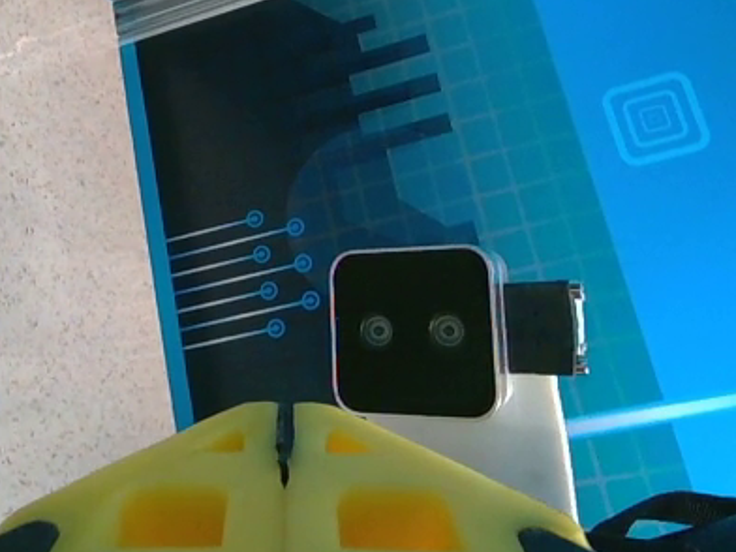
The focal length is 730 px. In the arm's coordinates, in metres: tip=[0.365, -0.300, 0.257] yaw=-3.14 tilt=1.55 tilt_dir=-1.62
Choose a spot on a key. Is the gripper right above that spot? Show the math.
Key: at (282, 434)
Going straight down, the gripper lands: left of the picture
Error right in the picture ≈ -0.011 m (as if seen from straight overhead; perspective puts the point's pixel right of the landing spot)
Error up in the picture ≈ -0.008 m
Picture right, in the arm's axes = (cos(yaw), sin(yaw)) = (cos(-3.14), sin(-3.14)) = (-1.000, -0.002)
Picture up, in the arm's axes = (-sin(yaw), cos(yaw)) = (0.002, -1.000)
Move = error right * picture right + error up * picture up = -0.011 * (-1.000, -0.002) + (-0.008) * (0.002, -1.000) = (0.011, 0.008) m
Goal = tip + move = (0.365, -0.300) + (0.011, 0.008) = (0.376, -0.292) m
Length of the move = sqrt(0.011^2 + 0.008^2) = 0.014 m
Lined up (within 0.02 m)? 0.014 < 0.02, so yes
